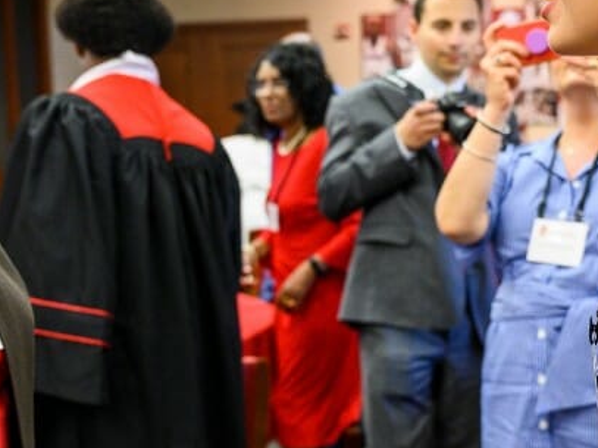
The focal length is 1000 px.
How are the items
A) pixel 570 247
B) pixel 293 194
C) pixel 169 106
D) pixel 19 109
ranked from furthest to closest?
pixel 19 109 → pixel 293 194 → pixel 169 106 → pixel 570 247

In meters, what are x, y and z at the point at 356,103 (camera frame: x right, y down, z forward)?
(0.15, -0.31, 2.59)

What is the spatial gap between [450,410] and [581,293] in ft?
2.02

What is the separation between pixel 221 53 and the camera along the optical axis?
897 cm

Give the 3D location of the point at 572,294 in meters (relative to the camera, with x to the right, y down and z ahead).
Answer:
(0.54, 0.14, 2.03)

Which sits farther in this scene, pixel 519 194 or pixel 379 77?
pixel 379 77

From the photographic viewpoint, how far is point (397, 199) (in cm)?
245

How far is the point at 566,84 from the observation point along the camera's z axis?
2.01m

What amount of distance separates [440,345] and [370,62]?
6.48 meters

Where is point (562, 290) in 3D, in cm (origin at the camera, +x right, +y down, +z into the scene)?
(53, 13, 204)

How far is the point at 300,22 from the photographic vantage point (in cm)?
879

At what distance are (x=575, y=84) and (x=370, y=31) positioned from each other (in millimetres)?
6806

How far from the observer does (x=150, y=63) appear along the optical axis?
239 centimetres

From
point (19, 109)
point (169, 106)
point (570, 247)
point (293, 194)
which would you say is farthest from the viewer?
point (19, 109)

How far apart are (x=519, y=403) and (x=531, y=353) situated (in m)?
0.11

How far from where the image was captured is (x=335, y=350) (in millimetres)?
3393

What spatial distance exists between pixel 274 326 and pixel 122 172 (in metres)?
1.24

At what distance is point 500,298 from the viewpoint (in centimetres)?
216

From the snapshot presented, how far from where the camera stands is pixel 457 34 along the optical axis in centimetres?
256

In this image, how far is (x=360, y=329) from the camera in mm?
2487

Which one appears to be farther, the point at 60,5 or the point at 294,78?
the point at 294,78

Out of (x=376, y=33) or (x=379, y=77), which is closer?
(x=379, y=77)

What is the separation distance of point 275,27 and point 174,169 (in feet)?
22.2
